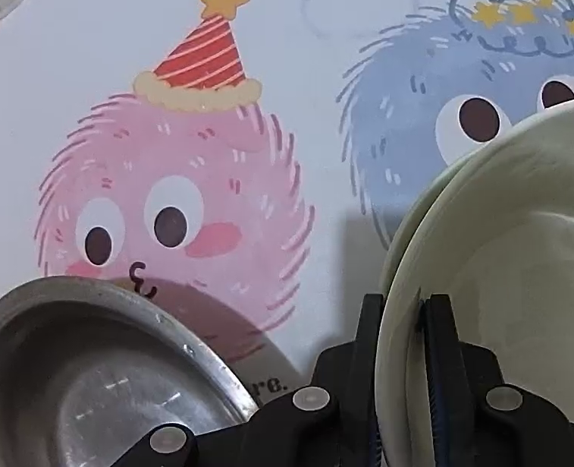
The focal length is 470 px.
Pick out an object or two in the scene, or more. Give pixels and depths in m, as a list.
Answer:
- steel bowl (95, 400): 0.223 m

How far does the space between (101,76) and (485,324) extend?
0.773 ft

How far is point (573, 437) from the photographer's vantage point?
0.199 ft

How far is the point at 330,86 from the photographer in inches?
8.61

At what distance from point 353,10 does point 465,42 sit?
0.061 meters

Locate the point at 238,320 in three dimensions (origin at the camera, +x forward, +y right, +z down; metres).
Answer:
(0.215, -0.024, 0.040)

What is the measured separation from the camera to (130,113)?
0.239 meters

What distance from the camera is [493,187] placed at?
11.1 cm

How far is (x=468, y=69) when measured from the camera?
20.6 cm

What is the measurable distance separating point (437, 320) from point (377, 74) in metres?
0.151

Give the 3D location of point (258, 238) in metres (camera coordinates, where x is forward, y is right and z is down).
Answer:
(0.217, -0.013, 0.002)

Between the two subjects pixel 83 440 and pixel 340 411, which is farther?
pixel 83 440

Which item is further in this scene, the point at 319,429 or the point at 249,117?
the point at 249,117

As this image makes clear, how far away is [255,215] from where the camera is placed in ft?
0.717

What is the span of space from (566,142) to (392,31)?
143 millimetres

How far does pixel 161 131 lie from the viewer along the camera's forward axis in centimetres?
23.4

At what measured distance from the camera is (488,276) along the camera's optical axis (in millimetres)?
129

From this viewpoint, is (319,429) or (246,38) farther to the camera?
(246,38)
